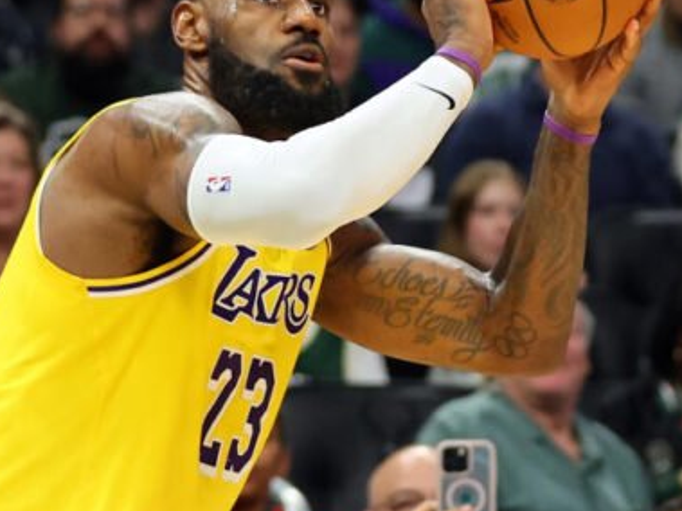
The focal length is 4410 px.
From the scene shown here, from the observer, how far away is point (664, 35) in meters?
19.9

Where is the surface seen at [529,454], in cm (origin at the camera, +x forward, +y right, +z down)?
(1476, 63, 67)

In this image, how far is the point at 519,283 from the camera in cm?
896

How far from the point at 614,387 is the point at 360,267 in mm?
7029

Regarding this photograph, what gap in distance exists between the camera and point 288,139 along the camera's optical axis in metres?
7.66

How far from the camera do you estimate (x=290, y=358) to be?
8641mm

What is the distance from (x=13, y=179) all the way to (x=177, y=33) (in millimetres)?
7464

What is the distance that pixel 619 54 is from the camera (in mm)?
8623

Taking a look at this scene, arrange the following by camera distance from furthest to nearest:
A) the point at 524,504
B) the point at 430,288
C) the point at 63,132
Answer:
the point at 63,132 > the point at 524,504 > the point at 430,288

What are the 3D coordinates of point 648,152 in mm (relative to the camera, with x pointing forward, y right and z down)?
(18416, 1286, -433)

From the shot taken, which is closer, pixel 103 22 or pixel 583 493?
pixel 583 493

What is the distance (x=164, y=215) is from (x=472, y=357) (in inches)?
59.5

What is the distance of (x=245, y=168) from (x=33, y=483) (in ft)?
3.26

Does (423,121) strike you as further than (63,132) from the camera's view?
No

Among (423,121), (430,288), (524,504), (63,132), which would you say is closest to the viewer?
(423,121)

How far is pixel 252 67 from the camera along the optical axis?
8.32 meters

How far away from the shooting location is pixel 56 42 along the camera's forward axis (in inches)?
724

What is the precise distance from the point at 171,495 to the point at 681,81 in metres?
11.8

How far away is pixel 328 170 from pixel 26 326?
3.58 feet

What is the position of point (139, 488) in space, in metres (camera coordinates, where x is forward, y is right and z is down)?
(8.10, -0.37, 0.43)

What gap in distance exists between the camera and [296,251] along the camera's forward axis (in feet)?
28.0

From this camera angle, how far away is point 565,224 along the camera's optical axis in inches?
349

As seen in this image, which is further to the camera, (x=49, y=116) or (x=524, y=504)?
(x=49, y=116)
